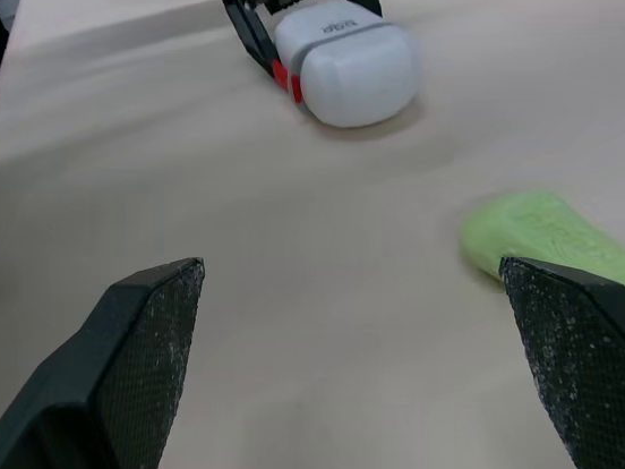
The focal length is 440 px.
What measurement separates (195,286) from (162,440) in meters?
0.033

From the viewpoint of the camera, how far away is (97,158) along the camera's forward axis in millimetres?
262

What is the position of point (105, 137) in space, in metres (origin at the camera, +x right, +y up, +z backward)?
(-0.130, 0.061, -0.279)

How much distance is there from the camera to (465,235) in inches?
6.44

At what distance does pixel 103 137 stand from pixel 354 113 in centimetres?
16.1

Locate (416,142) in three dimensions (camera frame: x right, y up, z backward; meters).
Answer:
(0.053, 0.047, -0.228)

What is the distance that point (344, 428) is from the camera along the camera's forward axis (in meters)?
0.126

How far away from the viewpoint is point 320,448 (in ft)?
0.398

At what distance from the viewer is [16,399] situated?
56mm

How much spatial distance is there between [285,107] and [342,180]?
8.8 centimetres

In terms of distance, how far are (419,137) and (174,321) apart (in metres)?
0.179

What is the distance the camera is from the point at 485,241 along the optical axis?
0.155m

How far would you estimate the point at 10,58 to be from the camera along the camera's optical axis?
403mm

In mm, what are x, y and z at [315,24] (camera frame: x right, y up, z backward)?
(2, 123, -260)

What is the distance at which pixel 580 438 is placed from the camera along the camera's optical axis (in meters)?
0.075

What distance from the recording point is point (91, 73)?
35.4 centimetres

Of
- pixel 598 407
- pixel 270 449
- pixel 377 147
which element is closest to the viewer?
pixel 598 407

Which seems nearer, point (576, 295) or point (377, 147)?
point (576, 295)

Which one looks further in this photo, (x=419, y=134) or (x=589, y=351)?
(x=419, y=134)

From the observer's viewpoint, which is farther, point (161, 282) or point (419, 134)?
point (419, 134)

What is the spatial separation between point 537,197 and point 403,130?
9.1 cm

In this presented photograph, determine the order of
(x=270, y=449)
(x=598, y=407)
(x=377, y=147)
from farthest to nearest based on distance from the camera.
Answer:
1. (x=377, y=147)
2. (x=270, y=449)
3. (x=598, y=407)

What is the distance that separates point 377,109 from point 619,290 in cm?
17.9
